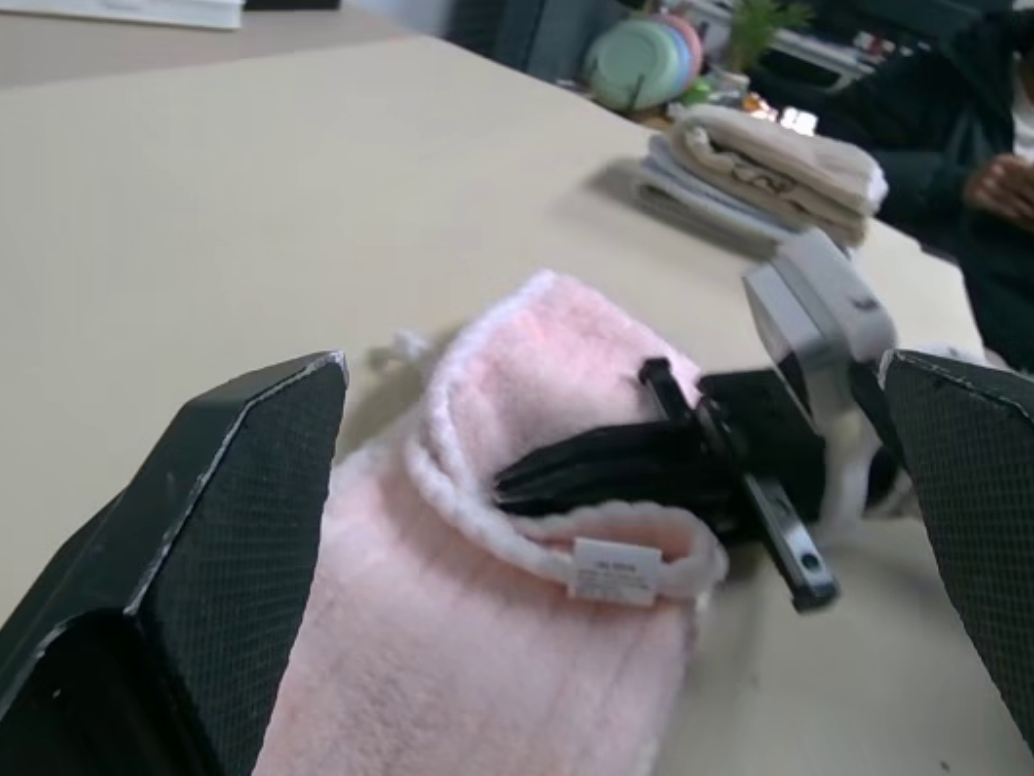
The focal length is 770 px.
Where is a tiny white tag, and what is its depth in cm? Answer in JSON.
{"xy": [615, 572], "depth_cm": 23.1}
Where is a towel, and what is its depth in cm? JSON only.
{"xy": [447, 658], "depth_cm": 20.5}
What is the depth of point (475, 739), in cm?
18.8
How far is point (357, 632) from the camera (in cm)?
20.3
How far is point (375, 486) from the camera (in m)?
0.248
